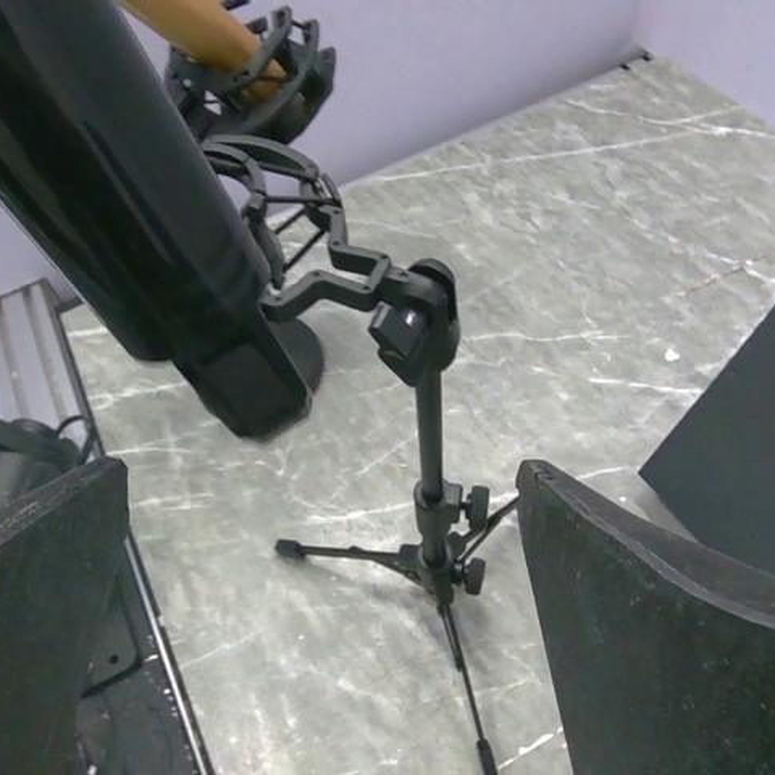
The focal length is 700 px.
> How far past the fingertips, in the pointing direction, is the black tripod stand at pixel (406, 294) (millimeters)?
77 millimeters.
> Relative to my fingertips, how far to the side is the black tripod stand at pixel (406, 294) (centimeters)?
Right by 2.4 centimeters.
